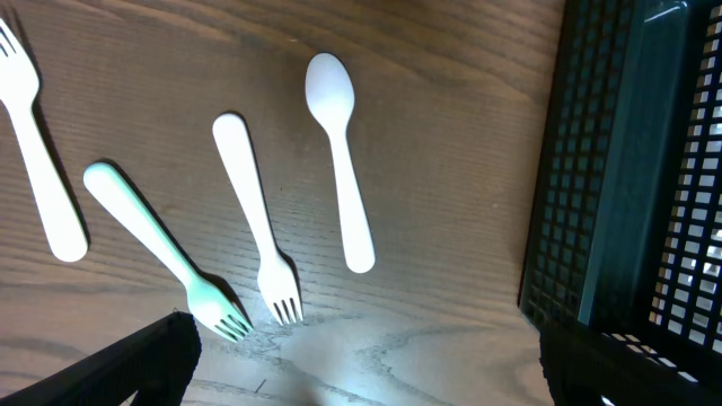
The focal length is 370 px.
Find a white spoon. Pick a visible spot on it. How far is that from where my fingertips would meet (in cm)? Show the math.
Where the fingertips would meet: pixel (360, 333), depth ≈ 9.5 cm
White spoon: pixel (329, 89), depth ≈ 25.7 cm
Ahead = object depth − fingertip depth = 25.7 − 9.5 = 16.2 cm
Right of the fingertips ≈ -2.3 cm
Down from the fingertips ≈ -11.4 cm
Distance = √(ahead² + right² + down²) = √(16.2² + (-2.3)² + (-11.4)²) = 19.9 cm
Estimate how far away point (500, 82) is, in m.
0.277
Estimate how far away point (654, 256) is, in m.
0.295
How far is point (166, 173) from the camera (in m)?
0.257
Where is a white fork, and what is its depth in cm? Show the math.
Position in the image: (276, 280)
Edge pixels: (222, 114), (289, 321)
Size in pixels = √((289 − 222)² + (321 − 114)²) = 218 px
True size ≈ 16.0 cm
Depth = focal length × true size / size in pixels = 370 × 16.0 / 218 = 27.2 cm
